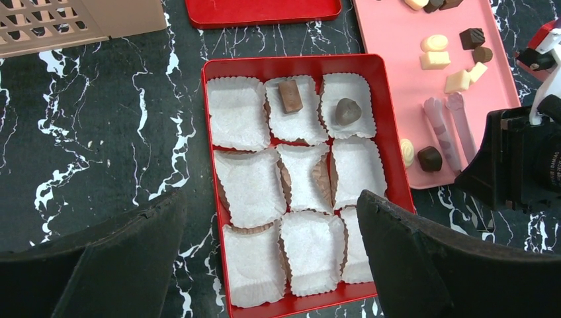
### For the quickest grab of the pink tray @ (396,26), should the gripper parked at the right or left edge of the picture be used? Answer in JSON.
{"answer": "right"}

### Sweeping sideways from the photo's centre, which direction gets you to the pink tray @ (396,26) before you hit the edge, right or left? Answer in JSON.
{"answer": "right"}

